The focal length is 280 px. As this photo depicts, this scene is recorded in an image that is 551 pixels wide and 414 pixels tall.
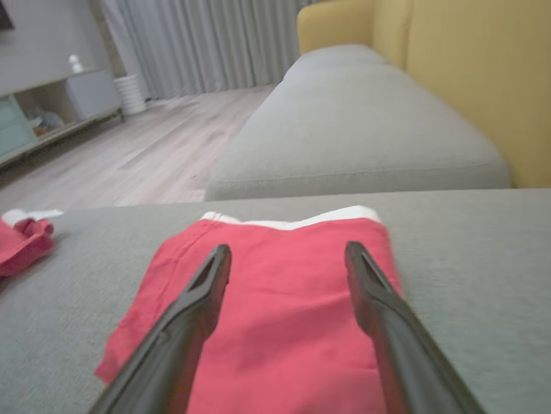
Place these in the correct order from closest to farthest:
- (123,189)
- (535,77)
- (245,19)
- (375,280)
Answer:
(375,280) → (535,77) → (123,189) → (245,19)

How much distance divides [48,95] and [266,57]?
212.4cm

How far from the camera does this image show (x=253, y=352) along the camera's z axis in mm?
140

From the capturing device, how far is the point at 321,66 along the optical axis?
1426 mm

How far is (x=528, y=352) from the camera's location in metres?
0.146

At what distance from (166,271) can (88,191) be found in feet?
5.278

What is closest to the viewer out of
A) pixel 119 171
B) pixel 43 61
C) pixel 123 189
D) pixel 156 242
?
pixel 156 242

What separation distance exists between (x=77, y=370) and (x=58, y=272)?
0.144 m

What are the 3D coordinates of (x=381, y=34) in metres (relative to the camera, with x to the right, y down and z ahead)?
(0.669, -1.088, 1.840)

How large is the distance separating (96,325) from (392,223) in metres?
0.269

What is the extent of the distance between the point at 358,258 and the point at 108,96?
3094mm

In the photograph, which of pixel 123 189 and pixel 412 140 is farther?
pixel 123 189

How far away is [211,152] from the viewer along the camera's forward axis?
1719mm

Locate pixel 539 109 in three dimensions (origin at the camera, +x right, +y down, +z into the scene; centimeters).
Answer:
(40.7, -15.1, 42.4)

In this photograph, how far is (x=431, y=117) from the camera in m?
0.584

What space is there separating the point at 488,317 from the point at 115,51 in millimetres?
3676

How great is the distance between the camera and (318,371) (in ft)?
0.409

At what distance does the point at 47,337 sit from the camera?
213 millimetres

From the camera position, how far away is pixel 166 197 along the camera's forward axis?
1.285 metres

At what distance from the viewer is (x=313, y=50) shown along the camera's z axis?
2436mm

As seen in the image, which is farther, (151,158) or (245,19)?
(245,19)

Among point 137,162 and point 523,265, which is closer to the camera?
point 523,265

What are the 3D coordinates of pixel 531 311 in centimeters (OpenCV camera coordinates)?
(16.4, 6.6, 16.7)
